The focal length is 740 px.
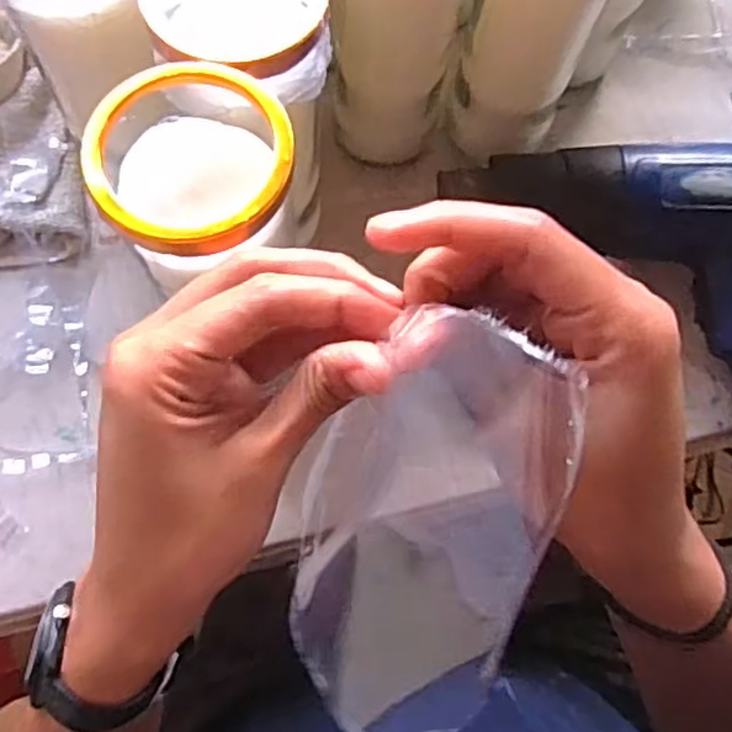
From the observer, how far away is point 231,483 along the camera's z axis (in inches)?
8.68

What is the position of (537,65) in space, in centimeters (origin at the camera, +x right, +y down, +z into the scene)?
(9.5, -17.3, 40.3)

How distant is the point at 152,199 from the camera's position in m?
0.271

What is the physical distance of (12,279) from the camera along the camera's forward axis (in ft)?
1.465

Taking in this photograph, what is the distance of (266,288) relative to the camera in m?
0.214

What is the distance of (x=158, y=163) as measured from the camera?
275mm

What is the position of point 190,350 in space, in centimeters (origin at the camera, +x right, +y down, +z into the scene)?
(-5.1, -0.7, 21.0)

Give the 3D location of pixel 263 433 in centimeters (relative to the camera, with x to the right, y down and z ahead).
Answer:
(-3.1, 1.7, 22.1)

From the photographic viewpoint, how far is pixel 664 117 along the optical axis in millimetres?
514

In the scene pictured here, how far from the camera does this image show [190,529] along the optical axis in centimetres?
22.1

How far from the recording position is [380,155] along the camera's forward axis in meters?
0.476

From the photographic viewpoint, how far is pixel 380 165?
1.607ft
